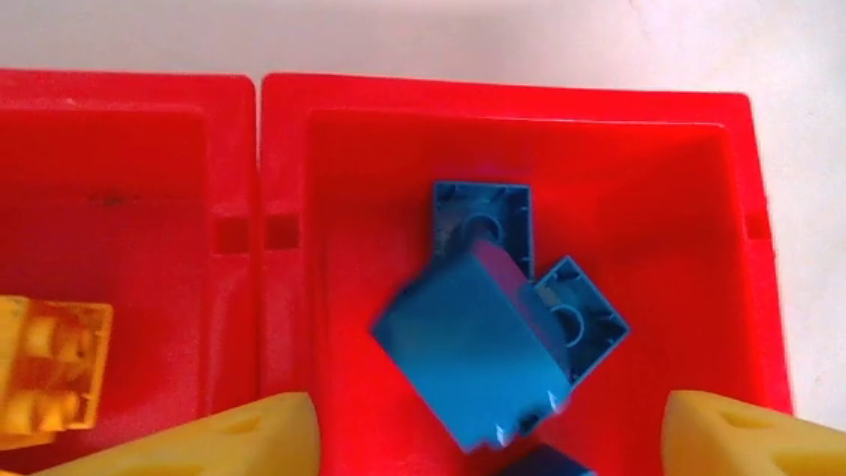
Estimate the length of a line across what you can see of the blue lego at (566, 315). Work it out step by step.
Physical span ~ 3.1 cm
Edge pixels: (539, 282), (603, 358)
Span in the image = sqrt((603 - 539)**2 + (358 - 282)**2) = 99 px
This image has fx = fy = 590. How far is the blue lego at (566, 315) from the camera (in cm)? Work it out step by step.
Distance from the camera = focal length * physical span / span in the image = 590 * 3.1 / 99 = 18.5 cm
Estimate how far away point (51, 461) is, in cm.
16.4
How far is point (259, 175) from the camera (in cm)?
12.2
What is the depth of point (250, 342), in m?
0.115
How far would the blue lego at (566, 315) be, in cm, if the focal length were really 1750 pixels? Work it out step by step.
Distance from the camera = focal length * physical span / span in the image = 1750 * 3.1 / 99 = 54.8 cm
